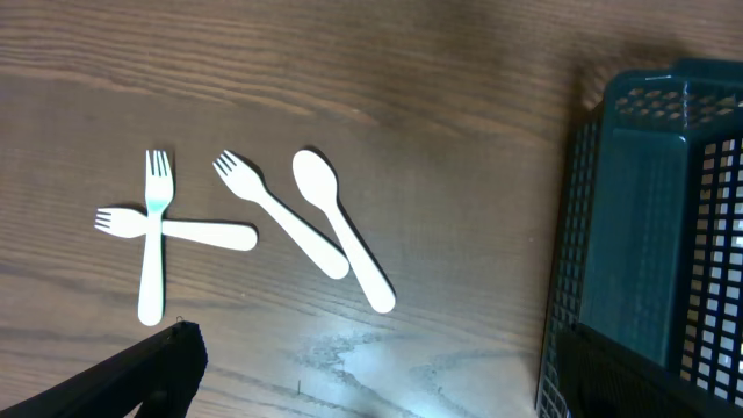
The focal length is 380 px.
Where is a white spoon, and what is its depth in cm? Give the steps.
Position in the image: (316, 179)
Endpoints: (301, 150), (382, 312)
Span in pixels = sqrt((382 - 301)**2 + (312 - 150)**2) = 181 px
Actual span ~ 16.3 cm
Distance from the camera = focal length * actual span / span in pixels = 380 * 16.3 / 181 = 34.2 cm
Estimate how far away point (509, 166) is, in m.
0.336
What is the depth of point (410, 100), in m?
0.344
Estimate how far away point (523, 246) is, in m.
0.333
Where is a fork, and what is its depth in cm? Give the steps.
Position in the image: (158, 186)
Endpoints: (152, 325), (160, 151)
Span in pixels = sqrt((160 - 152)**2 + (325 - 151)**2) = 174 px
Actual span ~ 16.3 cm
Distance from the camera = focal length * actual span / span in pixels = 380 * 16.3 / 174 = 35.6 cm
